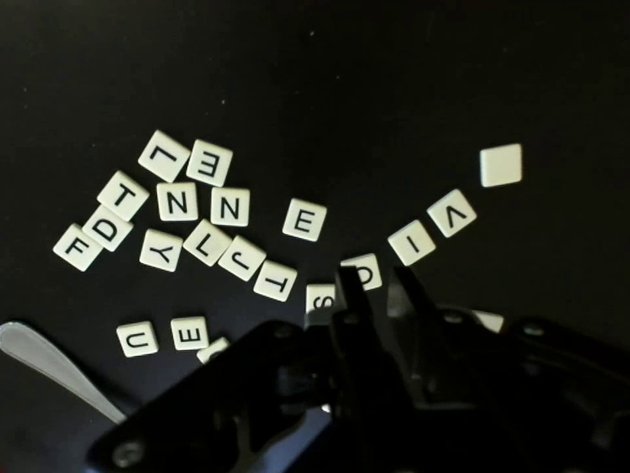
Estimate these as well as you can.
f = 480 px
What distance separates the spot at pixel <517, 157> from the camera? 0.242 m.
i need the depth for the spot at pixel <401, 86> 0.226 m.
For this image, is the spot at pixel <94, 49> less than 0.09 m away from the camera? No.
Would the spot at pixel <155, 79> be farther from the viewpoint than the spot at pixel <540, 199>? No.
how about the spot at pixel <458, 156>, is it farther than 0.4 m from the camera No.
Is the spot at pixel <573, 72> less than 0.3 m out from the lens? Yes.
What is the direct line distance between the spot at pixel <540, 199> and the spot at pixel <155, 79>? 0.197 m.
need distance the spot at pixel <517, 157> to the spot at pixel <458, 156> 0.029 m.
